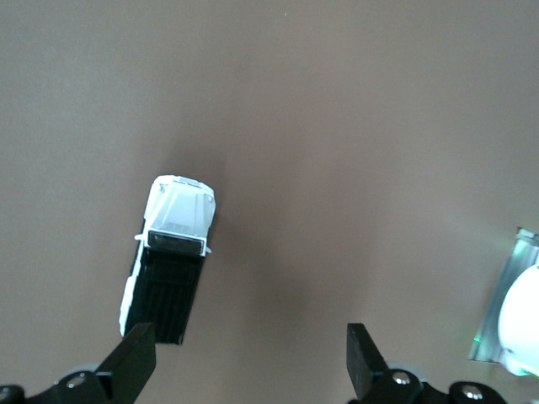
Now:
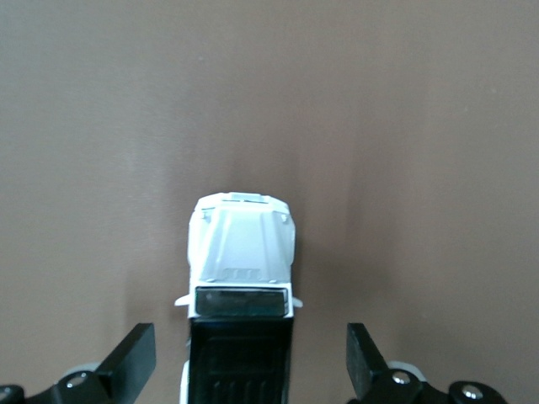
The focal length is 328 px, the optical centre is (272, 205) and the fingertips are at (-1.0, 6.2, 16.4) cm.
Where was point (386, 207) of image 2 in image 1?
[276, 204]
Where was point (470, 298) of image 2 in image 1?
[316, 268]
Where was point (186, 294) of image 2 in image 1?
[140, 233]
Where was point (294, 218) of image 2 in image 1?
[216, 200]
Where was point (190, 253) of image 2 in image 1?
[147, 210]
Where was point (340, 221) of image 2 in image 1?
[245, 207]
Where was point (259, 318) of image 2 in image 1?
[184, 254]
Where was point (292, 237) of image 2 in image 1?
[213, 211]
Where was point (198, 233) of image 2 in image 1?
[154, 198]
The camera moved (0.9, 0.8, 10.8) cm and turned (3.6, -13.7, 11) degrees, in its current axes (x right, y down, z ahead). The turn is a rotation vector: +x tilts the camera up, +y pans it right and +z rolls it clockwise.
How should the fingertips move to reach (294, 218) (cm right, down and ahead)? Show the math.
In image 1: (216, 200)
Lens distortion: small
Without the rotation = (216, 200) rotated by (-3.6, 13.7, -11) degrees = (297, 224)
Parallax in y = 224 - 218 = 6 px, too small to triangulate
Depth ~ 18.7 cm
Right of the camera = (x - centre x) * depth / focal length = (294 - 272) * 18.7 / 328 = 1.3 cm
Down from the camera = (y - centre y) * depth / focal length = (218 - 205) * 18.7 / 328 = 0.7 cm
Offset = (right, down, depth) - fingertips = (1.3, 0.7, 18.7) - (-1.0, 6.2, 16.4) = (2.3, -5.5, 2.3) cm
Between the fingers? no
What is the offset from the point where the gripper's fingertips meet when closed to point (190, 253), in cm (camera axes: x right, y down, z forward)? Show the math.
In image 1: (147, 210)
Lens distortion: small
Without the rotation = (147, 210) rotated by (-3.6, 13.7, -11) degrees = (235, 245)
Parallax in x = 235 - 190 = 45 px
Pixels from centre = 235 - 272 = -37 px
Depth = (focal length * move right - pixels from centre * move ahead) / parallax = (328 * 0.9 - (-37) * 10.8) / 45 = (295.2 - (-399.6)) / 45 = 694.8 / 45 = 15.4 cm
Right of the camera = (x - centre x) * depth / focal length = (190 - 272) * 15.4 / 328 = -3.8 cm
Down from the camera = (y - centre y) * depth / focal length = (253 - 205) * 15.4 / 328 = 2.3 cm
Offset = (right, down, depth) - fingertips = (-3.8, 2.3, 15.4) - (-1.0, 6.2, 16.4) = (-2.8, -3.9, -1.0) cm
Between the fingers? no
